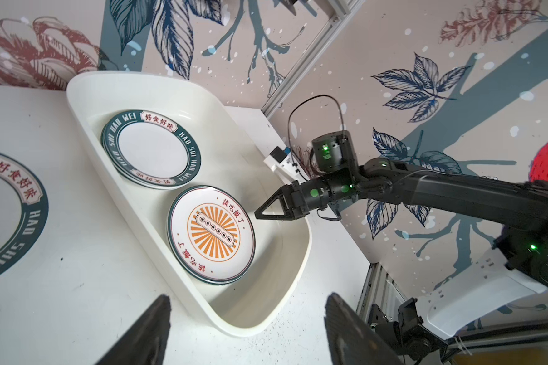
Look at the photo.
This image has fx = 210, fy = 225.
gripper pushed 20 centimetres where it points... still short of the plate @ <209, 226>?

Yep

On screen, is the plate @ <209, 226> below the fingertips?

Nope

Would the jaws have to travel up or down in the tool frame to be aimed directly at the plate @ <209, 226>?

Down

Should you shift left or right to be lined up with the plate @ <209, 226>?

left

